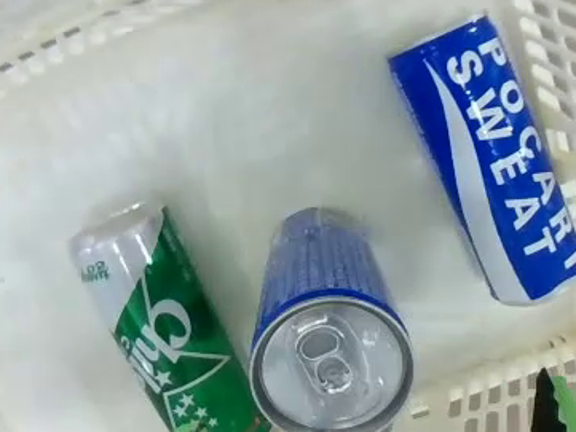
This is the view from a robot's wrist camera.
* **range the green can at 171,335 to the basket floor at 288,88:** 13.2 centimeters
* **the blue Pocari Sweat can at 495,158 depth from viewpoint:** 23.6 centimeters
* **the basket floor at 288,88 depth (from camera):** 28.3 centimeters
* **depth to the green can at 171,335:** 26.1 centimeters
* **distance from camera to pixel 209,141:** 29.0 centimeters
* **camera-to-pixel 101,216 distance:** 30.0 centimeters
